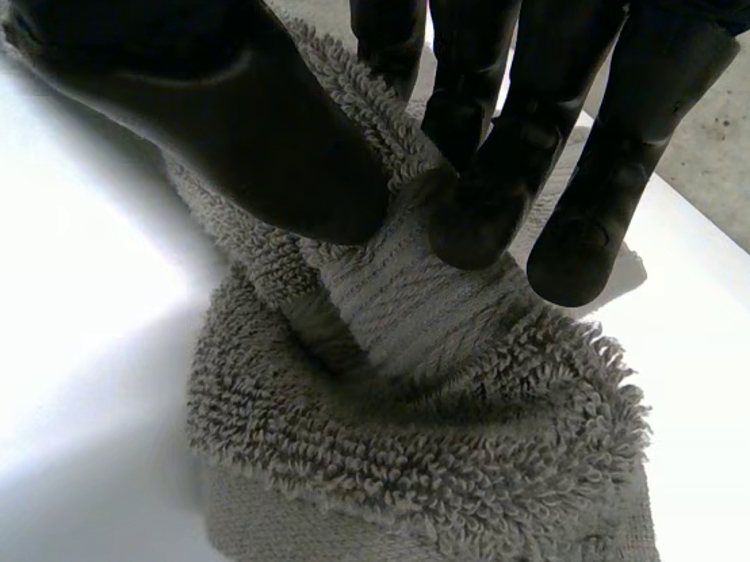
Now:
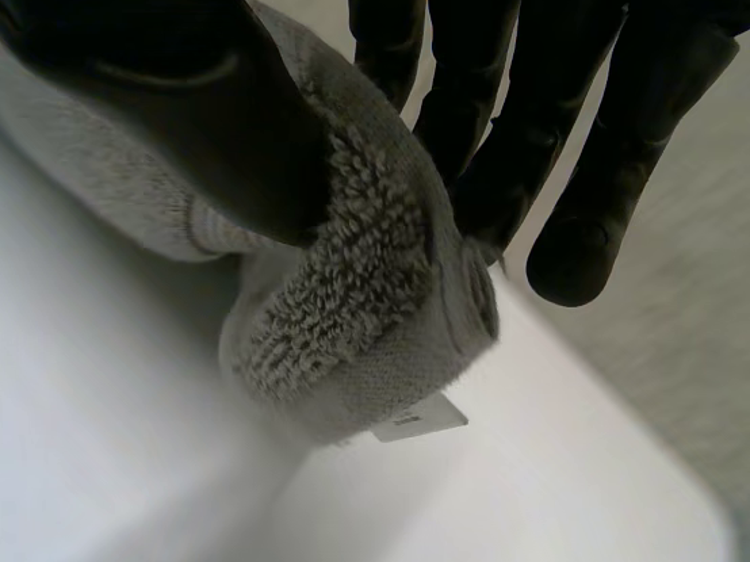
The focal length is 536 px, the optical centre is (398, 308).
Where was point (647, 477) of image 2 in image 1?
out of view
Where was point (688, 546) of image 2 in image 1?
out of view
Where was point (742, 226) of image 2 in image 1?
out of view
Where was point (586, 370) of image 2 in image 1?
out of view
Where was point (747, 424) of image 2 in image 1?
out of view
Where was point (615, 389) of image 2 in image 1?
out of view
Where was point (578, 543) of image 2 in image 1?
out of view
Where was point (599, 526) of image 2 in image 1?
out of view
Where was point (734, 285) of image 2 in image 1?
out of view
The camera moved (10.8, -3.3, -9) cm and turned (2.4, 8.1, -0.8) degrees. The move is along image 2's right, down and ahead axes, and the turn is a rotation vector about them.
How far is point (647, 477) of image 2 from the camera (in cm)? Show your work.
In image 1: out of view, so can't triangulate
Depth ≈ 57.2 cm
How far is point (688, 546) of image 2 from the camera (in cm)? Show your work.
In image 1: out of view, so can't triangulate
Depth ≈ 53.0 cm
